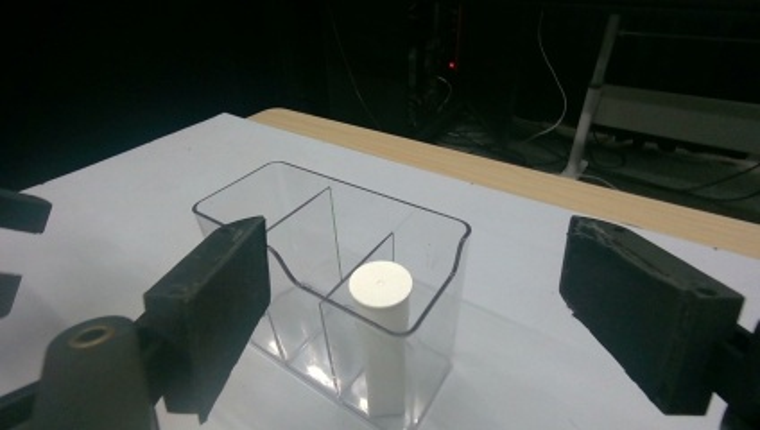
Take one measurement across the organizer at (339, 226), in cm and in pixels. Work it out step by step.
Actual size ≈ 11.2 cm
Edge pixels: (294, 372), (356, 185)
Size in pixels = √((356 − 294)² + (372 − 185)²) = 197 px
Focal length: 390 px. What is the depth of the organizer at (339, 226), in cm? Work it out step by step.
Depth = focal length × actual size / size in pixels = 390 × 11.2 / 197 = 22.2 cm
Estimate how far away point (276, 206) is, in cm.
23.5
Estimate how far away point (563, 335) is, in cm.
24.1
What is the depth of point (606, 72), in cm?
139.9
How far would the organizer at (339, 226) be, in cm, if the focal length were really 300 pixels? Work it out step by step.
Depth = focal length × actual size / size in pixels = 300 × 11.2 / 197 = 17.1 cm
